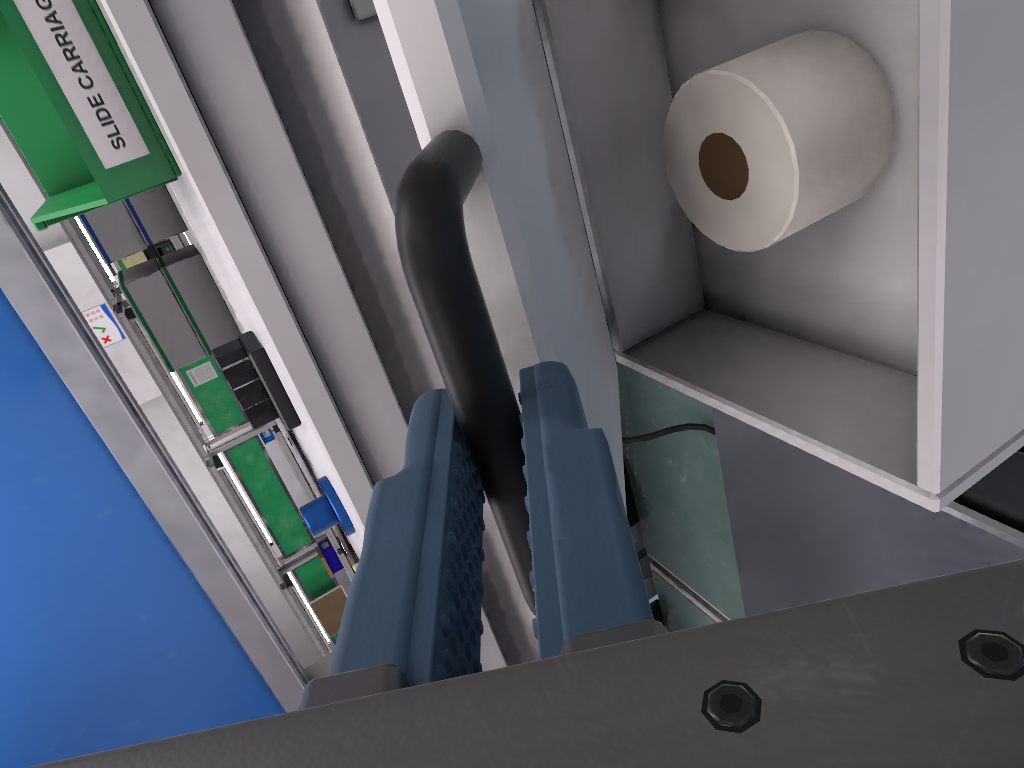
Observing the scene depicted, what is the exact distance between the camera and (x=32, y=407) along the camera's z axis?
0.604 m

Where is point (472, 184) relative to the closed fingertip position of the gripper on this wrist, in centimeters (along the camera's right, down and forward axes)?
(-0.5, -4.5, -1.6)

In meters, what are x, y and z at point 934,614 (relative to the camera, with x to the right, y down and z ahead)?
(0.036, 0.020, 0.060)

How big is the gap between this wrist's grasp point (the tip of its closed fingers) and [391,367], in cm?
39.8

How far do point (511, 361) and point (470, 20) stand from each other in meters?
0.075

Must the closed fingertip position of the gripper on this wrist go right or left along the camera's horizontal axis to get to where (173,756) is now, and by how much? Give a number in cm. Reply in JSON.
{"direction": "left", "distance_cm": 3.1}

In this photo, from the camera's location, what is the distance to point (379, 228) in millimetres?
471

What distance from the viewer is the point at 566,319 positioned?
0.207m

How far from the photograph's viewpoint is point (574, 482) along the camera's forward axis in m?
0.109

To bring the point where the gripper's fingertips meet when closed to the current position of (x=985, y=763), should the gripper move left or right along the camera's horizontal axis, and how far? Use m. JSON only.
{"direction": "right", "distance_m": 0.035}

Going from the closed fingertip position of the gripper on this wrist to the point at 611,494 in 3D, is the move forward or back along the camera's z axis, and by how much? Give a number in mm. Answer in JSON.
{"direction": "back", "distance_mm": 49}

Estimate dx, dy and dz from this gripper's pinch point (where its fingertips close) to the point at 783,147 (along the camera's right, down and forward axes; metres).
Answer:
(0.092, -0.085, 0.080)

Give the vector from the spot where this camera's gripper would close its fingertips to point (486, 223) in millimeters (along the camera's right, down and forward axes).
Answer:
(-3, -42, 1)

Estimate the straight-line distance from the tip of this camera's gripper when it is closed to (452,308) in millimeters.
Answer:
40

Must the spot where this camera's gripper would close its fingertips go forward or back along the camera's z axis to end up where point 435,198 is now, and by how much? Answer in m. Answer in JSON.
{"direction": "back", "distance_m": 0.036}

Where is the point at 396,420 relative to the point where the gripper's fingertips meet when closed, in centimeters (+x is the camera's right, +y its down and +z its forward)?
(-7.8, 1.9, 34.1)

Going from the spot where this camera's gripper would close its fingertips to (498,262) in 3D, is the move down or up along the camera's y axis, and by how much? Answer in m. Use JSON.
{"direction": "up", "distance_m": 0.034}

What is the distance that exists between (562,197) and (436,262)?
155 mm

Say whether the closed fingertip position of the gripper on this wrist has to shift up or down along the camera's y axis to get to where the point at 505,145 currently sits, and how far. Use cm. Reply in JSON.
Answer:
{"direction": "up", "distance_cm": 6.0}
